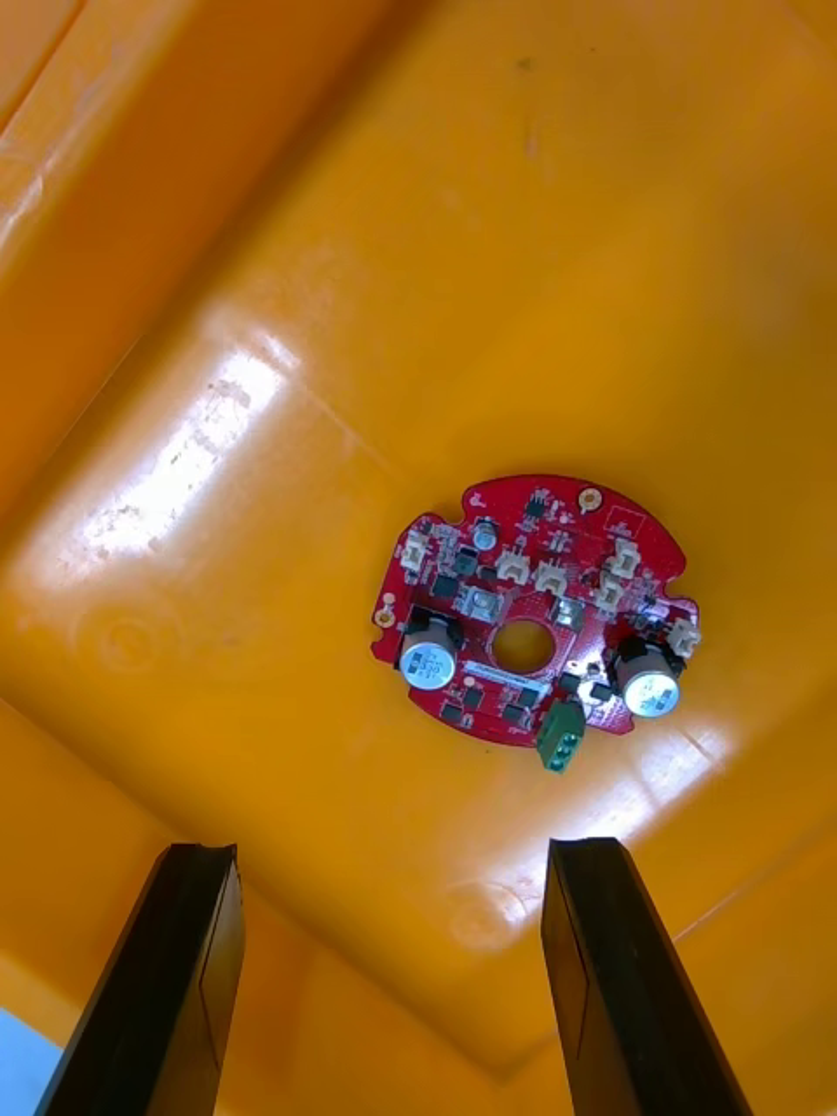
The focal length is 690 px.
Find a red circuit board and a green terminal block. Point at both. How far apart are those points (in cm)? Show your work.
Red circuit board: pixel (579, 532), depth ≈ 18.9 cm
Green terminal block: pixel (562, 729), depth ≈ 20.2 cm
Difference across the image ≈ 5.8 cm
Depth difference = 20.2 - 18.9 = 1.3 cm
Total distance = sqrt(difference across the image^2 + depth difference^2) = sqrt(5.8^2 + 1.3^2) = 5.9 cm
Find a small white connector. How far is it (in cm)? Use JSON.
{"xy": [684, 637], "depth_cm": 19.1}
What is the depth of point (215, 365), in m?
0.20
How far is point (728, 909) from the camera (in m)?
0.23
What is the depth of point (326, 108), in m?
0.18
